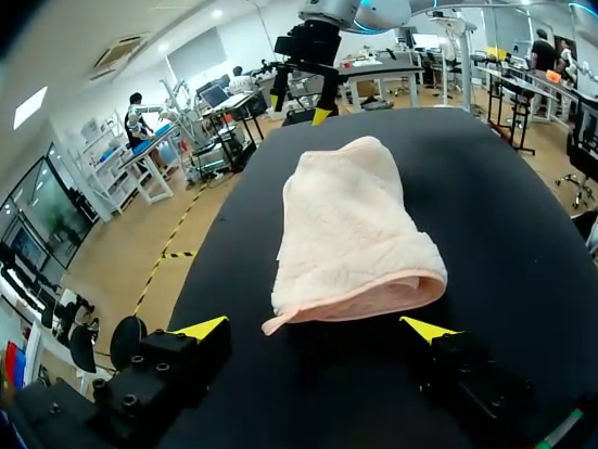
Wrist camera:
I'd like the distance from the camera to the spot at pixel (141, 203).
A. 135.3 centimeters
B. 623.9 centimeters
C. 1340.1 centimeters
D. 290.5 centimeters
D. 290.5 centimeters
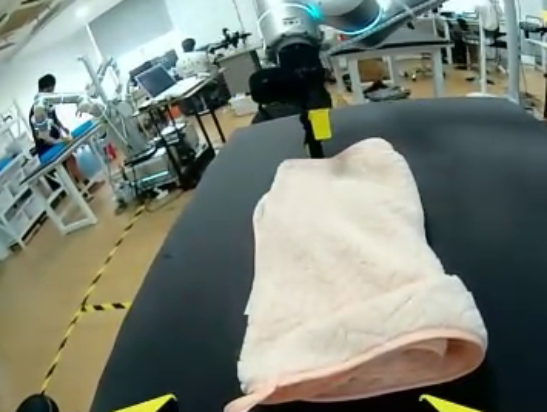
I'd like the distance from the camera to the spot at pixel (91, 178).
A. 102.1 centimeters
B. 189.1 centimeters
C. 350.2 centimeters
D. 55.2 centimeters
C. 350.2 centimeters
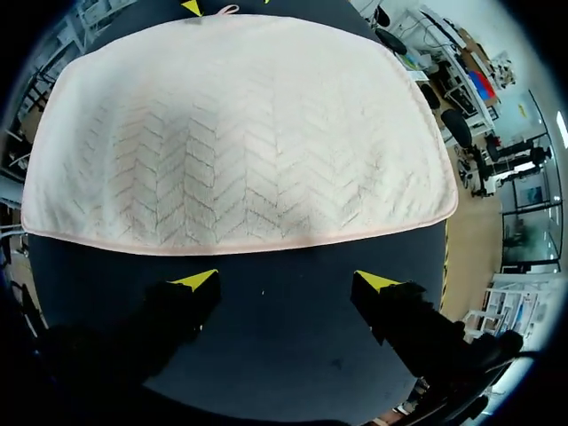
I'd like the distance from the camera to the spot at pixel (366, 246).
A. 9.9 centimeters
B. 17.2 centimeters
B. 17.2 centimeters
